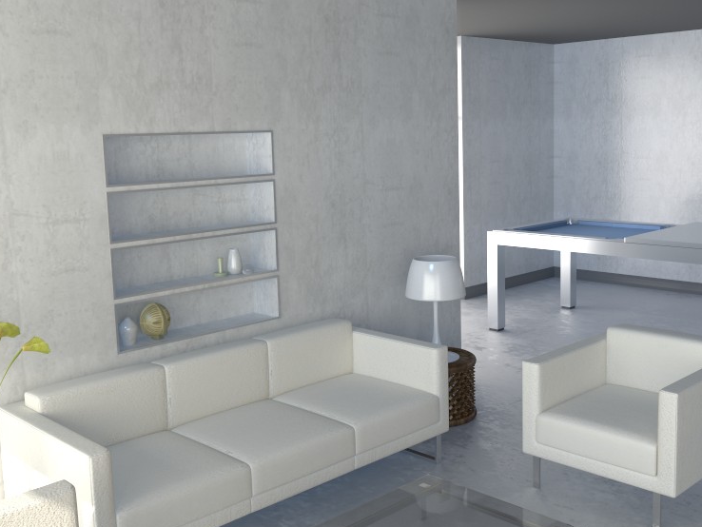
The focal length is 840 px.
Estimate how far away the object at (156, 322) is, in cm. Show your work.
Endpoints: (154, 302), (154, 339)
Physical span ≈ 17.7 cm
Span in pixels = 339 - 302 = 37 px
Distance from the camera = focal length × physical span / span in pixels = 840 × 17.7 / 37 = 401.8 cm
